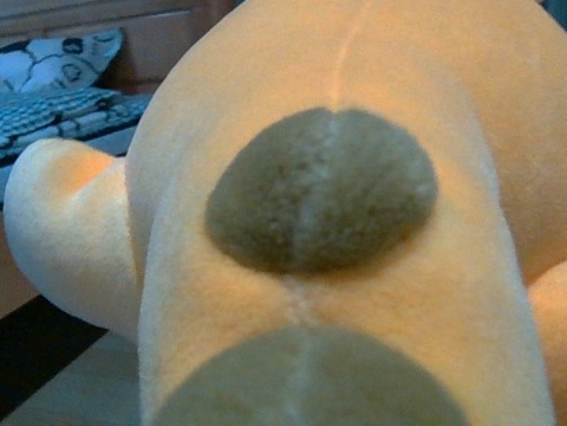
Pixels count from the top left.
is the camera less than 120 millimetres away from the orange-yellow plush animal at [377, 265]
=> yes
For this image, is the camera closer to point [297, 378] or not, when compared with point [544, 183]?
=> yes
please estimate depth for point [258, 367]
Answer in millimeters. A rough figure will do. Answer in a sentence.
=> It's 65 millimetres away.
Tell me: point [422, 414] or point [562, 39], which is nearer the camera? Answer in a sentence.
=> That would be point [422, 414].
How far is point [537, 214] from where the picture was taken (millimeters)? A rough figure will do. Tell me briefly.
=> Roughly 99 millimetres.
Find the distance between point [92, 274] and the camera. Answer in millimeters. A rough figure will do. Tell me briefly.
=> 119 millimetres, roughly.
